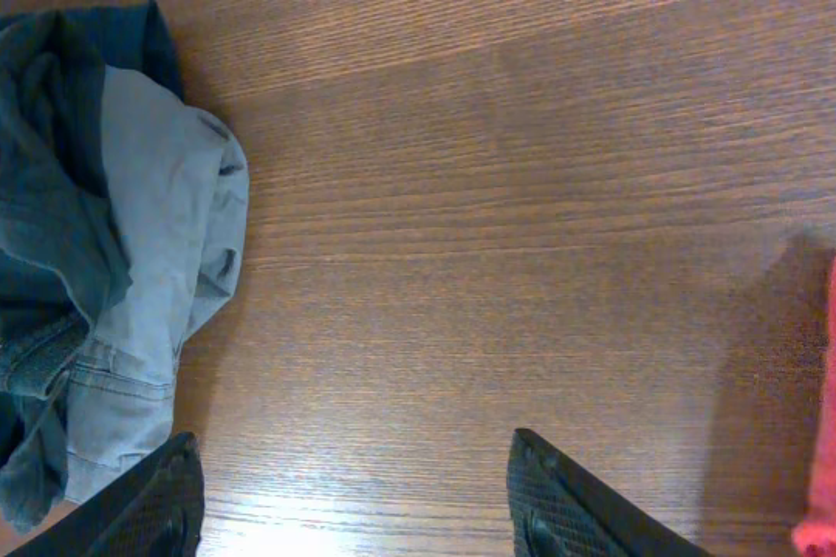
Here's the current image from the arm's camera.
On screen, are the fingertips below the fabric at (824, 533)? no
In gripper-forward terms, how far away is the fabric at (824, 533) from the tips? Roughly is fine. 8 cm
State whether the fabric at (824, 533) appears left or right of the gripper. right
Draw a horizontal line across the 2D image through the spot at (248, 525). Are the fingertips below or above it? above
